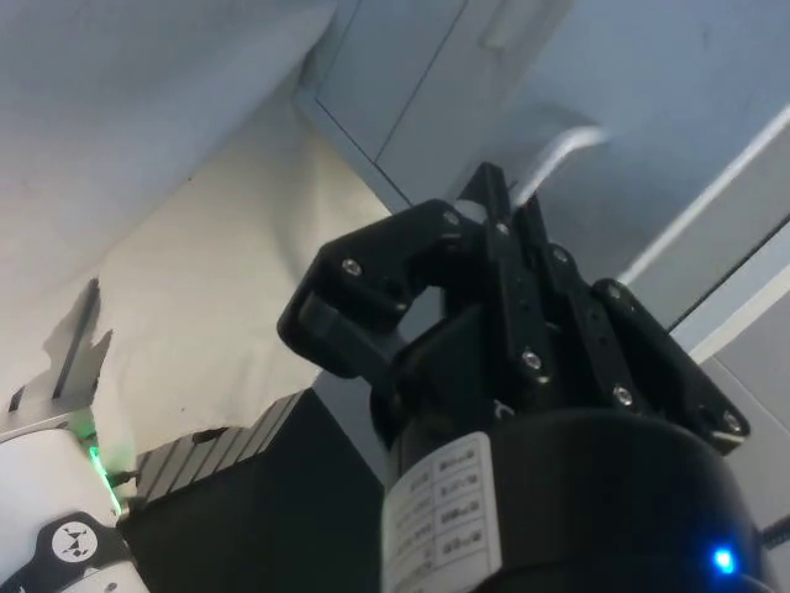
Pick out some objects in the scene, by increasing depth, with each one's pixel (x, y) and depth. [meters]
gray metal cabinet: [485, 59]; 0.472 m
gray metal cabinet: [386, 47]; 0.522 m
beige cloth: [193, 300]; 0.726 m

